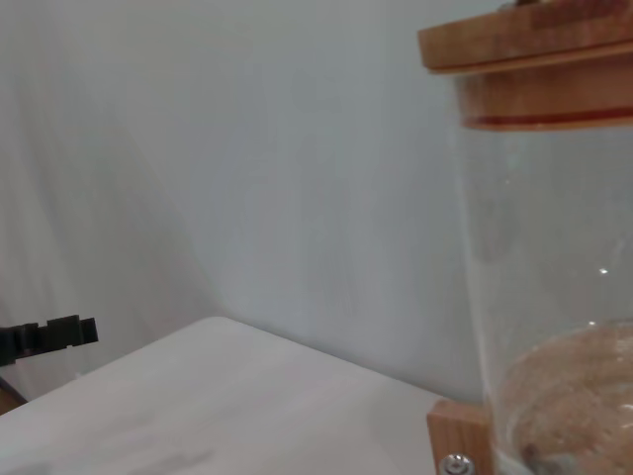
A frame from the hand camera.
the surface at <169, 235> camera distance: 845 millimetres
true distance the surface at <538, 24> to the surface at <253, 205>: 544 millimetres
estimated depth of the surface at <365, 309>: 605 millimetres
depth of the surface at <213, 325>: 806 millimetres
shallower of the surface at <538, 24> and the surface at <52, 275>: the surface at <538, 24>
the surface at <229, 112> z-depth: 646 millimetres
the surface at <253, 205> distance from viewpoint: 678 millimetres
